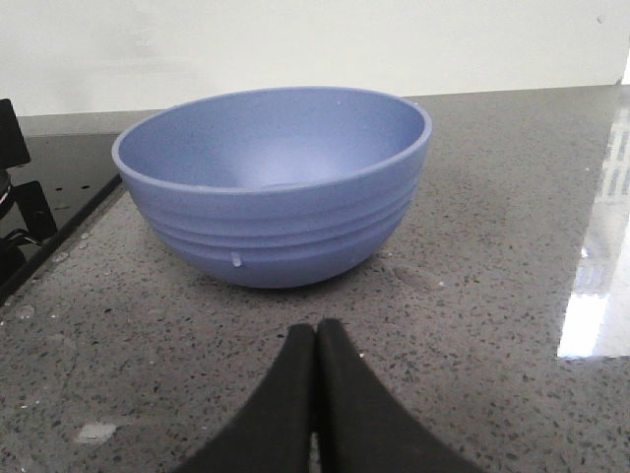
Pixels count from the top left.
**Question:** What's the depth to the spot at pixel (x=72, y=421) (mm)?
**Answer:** 179 mm

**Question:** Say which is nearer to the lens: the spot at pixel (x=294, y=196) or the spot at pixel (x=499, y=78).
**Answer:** the spot at pixel (x=294, y=196)

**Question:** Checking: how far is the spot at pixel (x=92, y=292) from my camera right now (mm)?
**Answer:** 250 mm

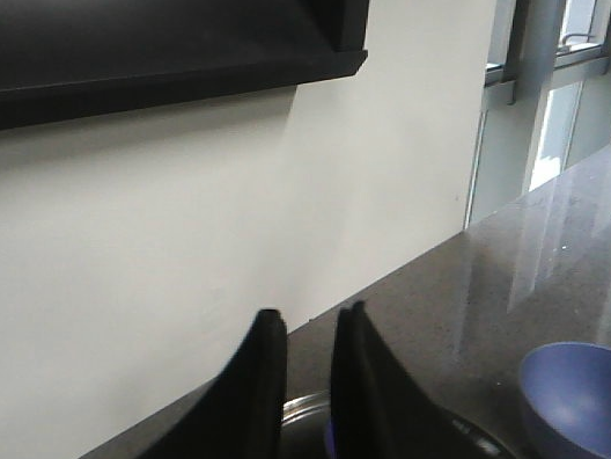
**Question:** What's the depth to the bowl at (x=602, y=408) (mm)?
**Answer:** 536 mm

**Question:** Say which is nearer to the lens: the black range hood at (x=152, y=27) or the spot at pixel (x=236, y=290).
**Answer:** the black range hood at (x=152, y=27)

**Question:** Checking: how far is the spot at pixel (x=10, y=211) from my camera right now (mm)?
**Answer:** 368 mm

